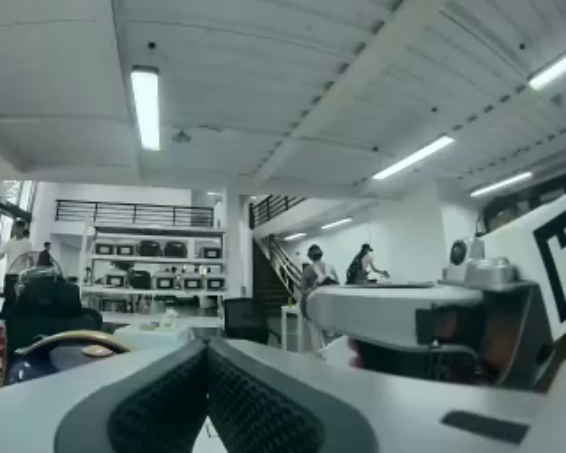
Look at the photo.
**Question:** Please determine whether point (294, 53) is closer to the camera than point (92, 230). (yes/no)
**Answer:** Yes.

**Question:** How much distance separates the camera from point (395, 15)? Answer in a sentence.
**Answer:** The range from the camera to point (395, 15) is 5.3 ft.

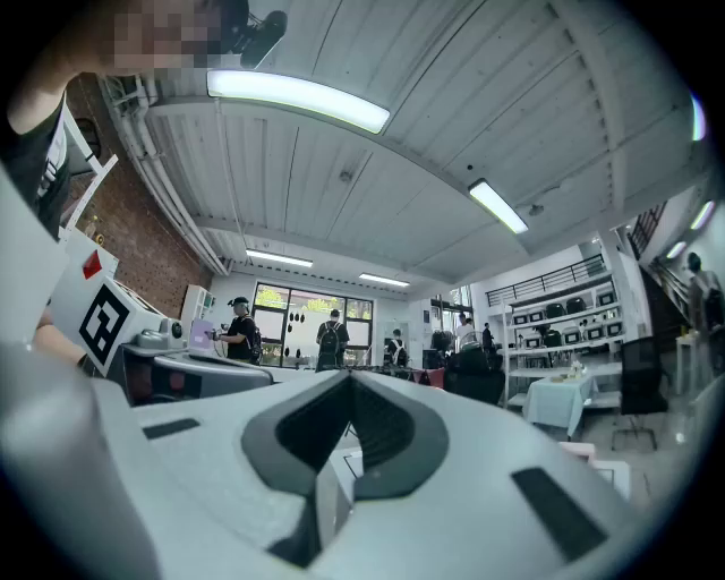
**Question:** Please determine whether point (286, 334) is closer to the camera than point (369, 197). (yes/no)
**Answer:** No.

**Question:** How much distance separates the camera from point (207, 229)? Answer in a sentence.
**Answer:** The range from the camera to point (207, 229) is 7.4 ft.

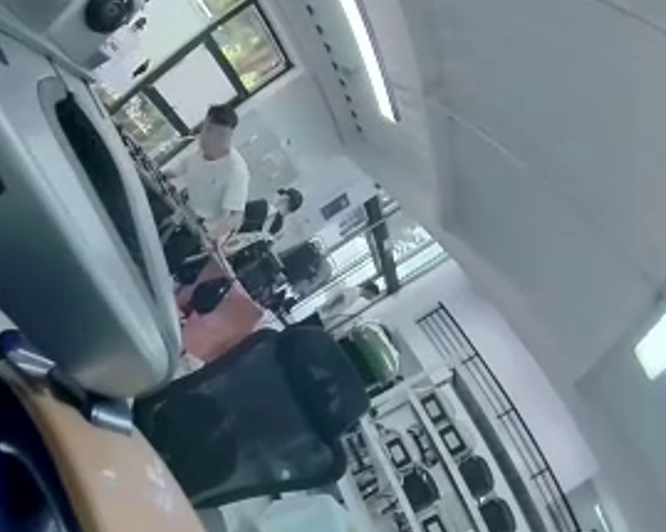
**Question:** Please determine whether point (273, 154) is closer to the camera than point (315, 431). (yes/no)
**Answer:** No.

**Question:** How much distance separates the camera from point (134, 129)? Answer in a sentence.
**Answer:** The range from the camera to point (134, 129) is 12.7 ft.

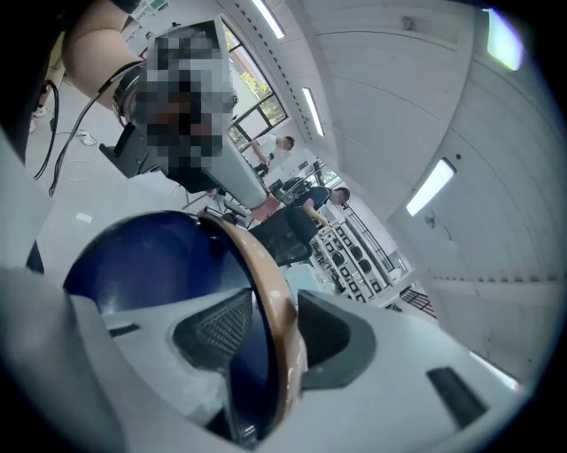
**Question:** Please determine whether point (322, 133) is closer to the camera than point (290, 262). (yes/no)
**Answer:** No.

**Question:** How much distance separates the camera from point (247, 121)? Answer in a sentence.
**Answer:** The range from the camera to point (247, 121) is 11.0 ft.

